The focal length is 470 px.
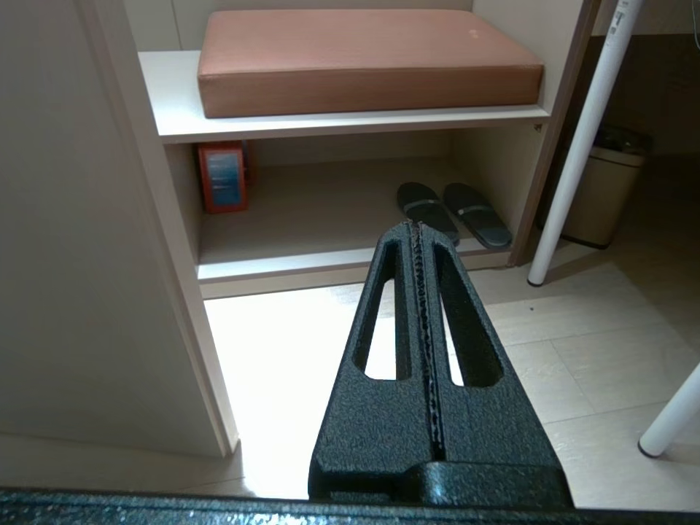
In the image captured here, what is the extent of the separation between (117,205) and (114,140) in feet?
0.249

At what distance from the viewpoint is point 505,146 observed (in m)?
1.190

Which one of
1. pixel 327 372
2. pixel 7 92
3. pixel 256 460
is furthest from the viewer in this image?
pixel 327 372

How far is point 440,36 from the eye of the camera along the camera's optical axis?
1067mm

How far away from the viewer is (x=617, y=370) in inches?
39.59

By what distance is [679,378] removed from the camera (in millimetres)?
986

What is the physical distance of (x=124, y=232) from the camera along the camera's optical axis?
526 millimetres

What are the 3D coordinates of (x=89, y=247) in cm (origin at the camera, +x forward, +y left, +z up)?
(54.6, 29.4, 1.7)

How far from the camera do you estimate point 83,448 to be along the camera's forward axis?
0.860 m

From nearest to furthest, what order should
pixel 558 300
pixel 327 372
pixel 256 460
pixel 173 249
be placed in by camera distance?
pixel 173 249 < pixel 256 460 < pixel 327 372 < pixel 558 300

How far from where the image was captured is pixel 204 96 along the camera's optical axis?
0.902 meters

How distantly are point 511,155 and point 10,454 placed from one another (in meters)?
1.215

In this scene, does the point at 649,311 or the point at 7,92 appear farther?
the point at 649,311

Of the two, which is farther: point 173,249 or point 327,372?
point 327,372

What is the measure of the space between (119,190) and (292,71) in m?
0.515

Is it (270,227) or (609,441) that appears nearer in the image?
(609,441)

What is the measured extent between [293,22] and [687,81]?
142.0cm

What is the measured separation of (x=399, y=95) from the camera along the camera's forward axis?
3.152 ft

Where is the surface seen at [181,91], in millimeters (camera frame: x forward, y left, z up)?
(1032, 361, 367)

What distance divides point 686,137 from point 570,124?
2.985ft

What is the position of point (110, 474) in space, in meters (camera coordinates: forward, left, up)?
(0.830, 0.413, -0.367)

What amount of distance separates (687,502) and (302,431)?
0.680 meters

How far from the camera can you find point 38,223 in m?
0.532
